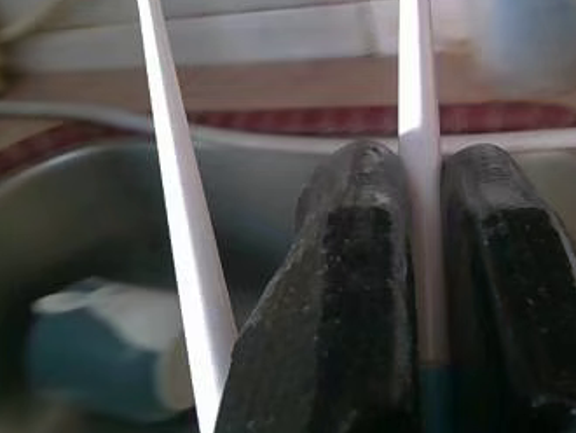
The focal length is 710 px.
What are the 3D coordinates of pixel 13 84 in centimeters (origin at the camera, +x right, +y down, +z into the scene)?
(-21.5, -10.5, 57.1)

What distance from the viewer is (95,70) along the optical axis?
1.813ft

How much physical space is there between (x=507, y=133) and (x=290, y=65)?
181 mm

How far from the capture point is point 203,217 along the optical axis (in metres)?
0.10

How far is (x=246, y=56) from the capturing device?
1.578ft

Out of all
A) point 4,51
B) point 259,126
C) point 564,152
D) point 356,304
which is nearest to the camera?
point 356,304

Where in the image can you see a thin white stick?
[418,74]

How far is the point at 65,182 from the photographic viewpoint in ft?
1.57

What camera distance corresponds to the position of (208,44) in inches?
19.26

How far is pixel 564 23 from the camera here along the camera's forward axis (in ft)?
1.00

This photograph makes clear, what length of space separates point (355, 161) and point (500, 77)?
27.8 cm

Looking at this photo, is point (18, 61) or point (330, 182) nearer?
point (330, 182)

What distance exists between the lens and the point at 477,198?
0.08m

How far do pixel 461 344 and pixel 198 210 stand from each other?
0.04m

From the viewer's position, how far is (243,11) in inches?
18.24

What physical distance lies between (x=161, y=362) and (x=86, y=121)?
0.17 m

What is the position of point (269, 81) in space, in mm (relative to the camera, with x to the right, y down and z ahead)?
(-12, -87, 449)

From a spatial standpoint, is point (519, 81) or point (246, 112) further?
point (246, 112)
